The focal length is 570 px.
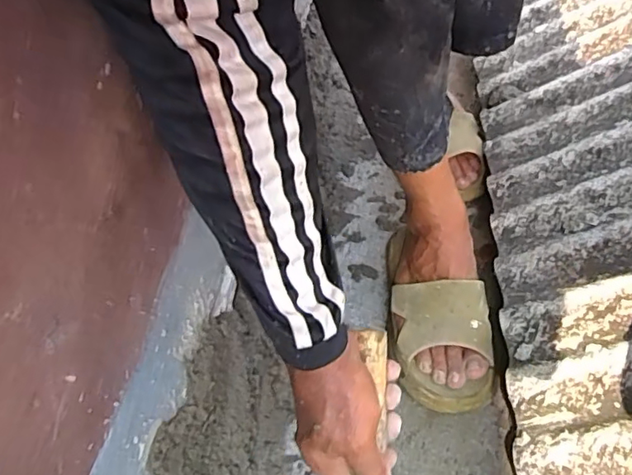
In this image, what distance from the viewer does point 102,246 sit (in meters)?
0.356

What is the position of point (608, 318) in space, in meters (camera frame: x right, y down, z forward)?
(0.284, 0.078, 0.511)

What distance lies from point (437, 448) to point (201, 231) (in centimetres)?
32.2

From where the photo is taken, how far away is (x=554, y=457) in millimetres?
446

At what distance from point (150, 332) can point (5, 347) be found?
0.147 m

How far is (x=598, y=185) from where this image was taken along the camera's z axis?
0.611 metres

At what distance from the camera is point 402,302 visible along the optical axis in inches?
25.65

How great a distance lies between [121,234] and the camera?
37.5 cm

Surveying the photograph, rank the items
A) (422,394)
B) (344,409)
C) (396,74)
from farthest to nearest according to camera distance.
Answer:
1. (422,394)
2. (396,74)
3. (344,409)

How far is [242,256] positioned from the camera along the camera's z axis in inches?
14.91

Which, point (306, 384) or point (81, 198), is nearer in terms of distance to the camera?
point (81, 198)

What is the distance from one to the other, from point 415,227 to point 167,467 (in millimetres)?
381

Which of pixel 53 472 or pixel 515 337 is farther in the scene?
pixel 515 337

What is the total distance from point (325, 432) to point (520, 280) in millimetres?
310

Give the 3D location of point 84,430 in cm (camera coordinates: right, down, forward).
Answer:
(-12.8, 11.0, 33.8)

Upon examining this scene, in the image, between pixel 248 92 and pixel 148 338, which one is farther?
pixel 148 338

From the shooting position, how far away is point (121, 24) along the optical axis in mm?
302

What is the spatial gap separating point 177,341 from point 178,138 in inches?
7.36

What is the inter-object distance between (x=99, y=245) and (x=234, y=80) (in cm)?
12.4

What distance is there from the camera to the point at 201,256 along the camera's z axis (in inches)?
20.66

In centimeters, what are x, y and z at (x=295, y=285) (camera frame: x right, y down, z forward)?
(-1.2, 3.3, 38.2)

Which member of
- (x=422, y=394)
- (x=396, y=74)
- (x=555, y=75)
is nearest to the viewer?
(x=396, y=74)

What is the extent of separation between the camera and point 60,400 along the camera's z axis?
316mm
